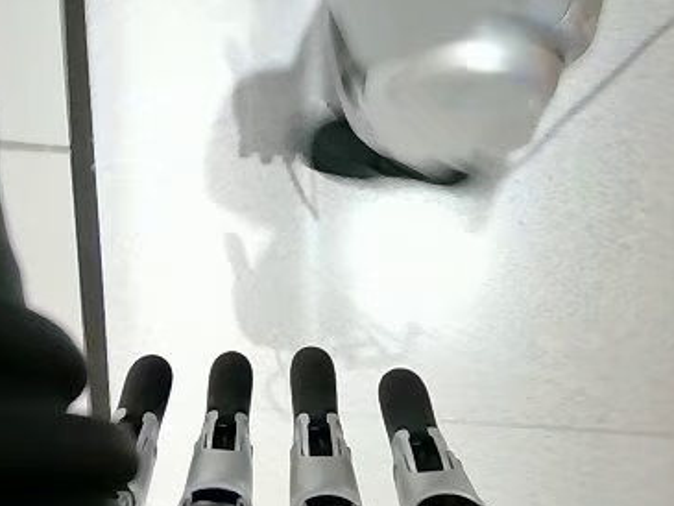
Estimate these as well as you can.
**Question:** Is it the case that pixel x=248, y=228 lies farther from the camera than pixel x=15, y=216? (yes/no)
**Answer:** yes

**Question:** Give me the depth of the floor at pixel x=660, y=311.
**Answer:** around 63.6 cm

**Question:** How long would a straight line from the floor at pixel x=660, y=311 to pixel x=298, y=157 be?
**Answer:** around 38.8 cm

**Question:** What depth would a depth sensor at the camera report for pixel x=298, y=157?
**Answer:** around 60.1 cm

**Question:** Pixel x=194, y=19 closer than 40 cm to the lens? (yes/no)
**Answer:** no

